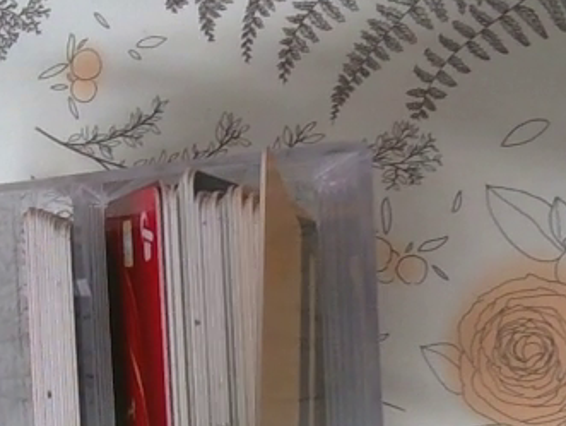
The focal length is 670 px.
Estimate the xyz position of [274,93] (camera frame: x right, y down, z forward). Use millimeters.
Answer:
(-3, -34, 193)

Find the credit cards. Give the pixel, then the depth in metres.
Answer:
(141,361), 0.135 metres

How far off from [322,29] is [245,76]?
0.99 inches

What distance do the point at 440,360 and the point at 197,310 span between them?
8.1 centimetres

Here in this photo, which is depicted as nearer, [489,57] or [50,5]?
[489,57]

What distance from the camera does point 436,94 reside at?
184 millimetres

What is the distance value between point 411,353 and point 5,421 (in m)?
0.13

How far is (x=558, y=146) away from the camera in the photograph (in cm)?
17.7

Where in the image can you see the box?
(346, 325)

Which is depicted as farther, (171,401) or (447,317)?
(447,317)

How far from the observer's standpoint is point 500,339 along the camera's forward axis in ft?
0.58

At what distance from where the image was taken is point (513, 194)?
0.586 ft

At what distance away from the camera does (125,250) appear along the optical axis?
13.9 centimetres

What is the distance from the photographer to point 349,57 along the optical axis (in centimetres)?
19.0

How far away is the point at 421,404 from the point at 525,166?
0.07 m

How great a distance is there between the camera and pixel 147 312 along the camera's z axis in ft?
0.44

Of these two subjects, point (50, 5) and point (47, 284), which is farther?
point (50, 5)

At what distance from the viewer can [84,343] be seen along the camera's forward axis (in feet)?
0.47

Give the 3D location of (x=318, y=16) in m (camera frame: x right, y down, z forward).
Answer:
(0.010, -0.055, 0.192)
